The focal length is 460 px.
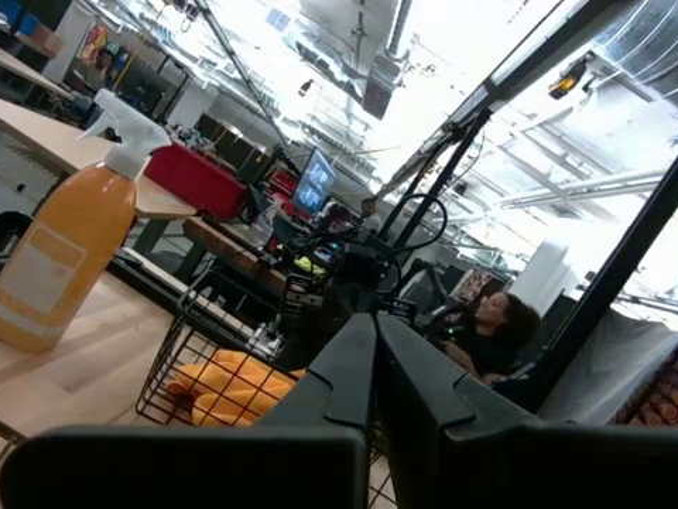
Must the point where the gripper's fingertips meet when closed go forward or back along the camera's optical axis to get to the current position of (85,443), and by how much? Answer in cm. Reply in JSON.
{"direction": "back", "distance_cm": 7.6}

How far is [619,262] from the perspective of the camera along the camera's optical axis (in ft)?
2.498

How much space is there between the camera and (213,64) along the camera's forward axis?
5029mm

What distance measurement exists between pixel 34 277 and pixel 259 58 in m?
5.110

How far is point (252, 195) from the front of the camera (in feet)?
8.324

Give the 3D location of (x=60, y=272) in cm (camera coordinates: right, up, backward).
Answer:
(-27.1, -1.7, -43.9)

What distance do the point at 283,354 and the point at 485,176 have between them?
179.03 inches

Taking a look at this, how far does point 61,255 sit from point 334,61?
497.0 cm

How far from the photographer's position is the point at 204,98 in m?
5.024

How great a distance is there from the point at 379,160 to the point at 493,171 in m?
1.221

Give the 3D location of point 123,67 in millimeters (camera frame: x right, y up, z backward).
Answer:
(-2212, 1922, -4671)

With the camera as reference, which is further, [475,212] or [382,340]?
[475,212]

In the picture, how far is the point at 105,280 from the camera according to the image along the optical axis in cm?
73.7

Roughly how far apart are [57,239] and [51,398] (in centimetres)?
14.7

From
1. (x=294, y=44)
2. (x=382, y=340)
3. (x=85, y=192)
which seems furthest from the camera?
(x=294, y=44)

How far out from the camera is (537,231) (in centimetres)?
483.3

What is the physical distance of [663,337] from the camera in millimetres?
2799

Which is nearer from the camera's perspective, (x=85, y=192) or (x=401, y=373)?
(x=401, y=373)

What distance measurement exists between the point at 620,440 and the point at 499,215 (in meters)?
5.187

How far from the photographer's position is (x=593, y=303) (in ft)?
2.497

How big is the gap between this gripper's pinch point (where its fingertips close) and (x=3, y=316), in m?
0.470

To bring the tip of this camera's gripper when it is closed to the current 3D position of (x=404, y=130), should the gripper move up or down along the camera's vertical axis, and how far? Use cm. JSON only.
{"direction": "up", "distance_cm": 135.7}

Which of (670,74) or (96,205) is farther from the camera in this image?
(670,74)

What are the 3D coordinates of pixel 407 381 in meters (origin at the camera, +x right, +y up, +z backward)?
(0.011, -0.021, -0.074)

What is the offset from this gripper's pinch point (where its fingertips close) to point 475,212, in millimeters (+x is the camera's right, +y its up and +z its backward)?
(1466, 469, -4849)

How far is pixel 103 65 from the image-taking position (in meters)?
4.574

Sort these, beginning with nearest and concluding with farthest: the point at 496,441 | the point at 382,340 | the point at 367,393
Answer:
1. the point at 496,441
2. the point at 367,393
3. the point at 382,340
